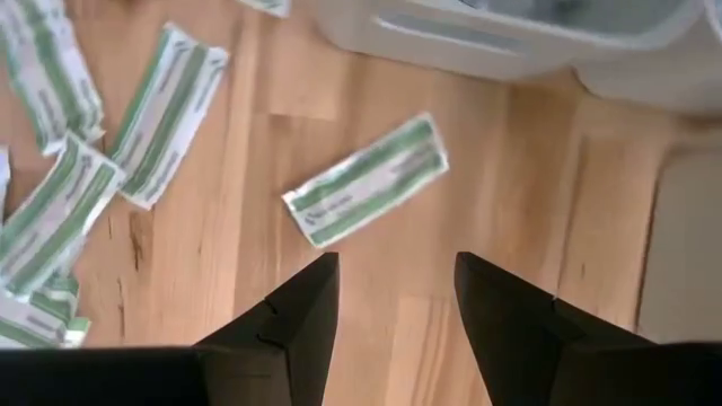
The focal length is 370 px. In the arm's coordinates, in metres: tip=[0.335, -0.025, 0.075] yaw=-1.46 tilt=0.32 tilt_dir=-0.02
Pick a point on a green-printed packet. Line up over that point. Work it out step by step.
Green-printed packet: at (377, 178)
Where the gripper would land: (381, 232)
Error right in the image ~ -0.002 m
Error up in the image ~ 0.028 m
Image right, in the arm's axes = (cos(yaw), sin(yaw)) = (cos(-1.46), sin(-1.46)) = (0.111, -0.994)
Image up, in the arm's axes = (-sin(yaw), cos(yaw)) = (0.994, 0.111)
Move = error right * image right + error up * image up = -0.002 * (0.111, -0.994) + 0.028 * (0.994, 0.111) = (0.028, 0.005) m
Target = tip + move = (0.335, -0.025) + (0.028, 0.005) = (0.363, -0.020) m
Length of the move = sqrt(0.028**2 + 0.005**2) = 0.028 m
Lined up to begin with (within 0.02 m)? 0.028 >= 0.02, so no
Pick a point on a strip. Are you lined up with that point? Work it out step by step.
Strip: at (51, 221)
Where the gripper would land: (381, 232)
Error right in the image ~ -0.167 m
Error up in the image ~ 0.008 m
Image right, in the arm's axes = (cos(yaw), sin(yaw)) = (cos(-1.46), sin(-1.46)) = (0.111, -0.994)
Image up, in the arm's axes = (-sin(yaw), cos(yaw)) = (0.994, 0.111)
Move = error right * image right + error up * image up = -0.167 * (0.111, -0.994) + 0.008 * (0.994, 0.111) = (-0.011, 0.167) m
Target = tip + move = (0.335, -0.025) + (-0.011, 0.167) = (0.324, 0.142) m
Length of the move = sqrt((-0.011)**2 + 0.167**2) = 0.167 m
Lined up (within 0.02 m)? 0.167 >= 0.02, so no
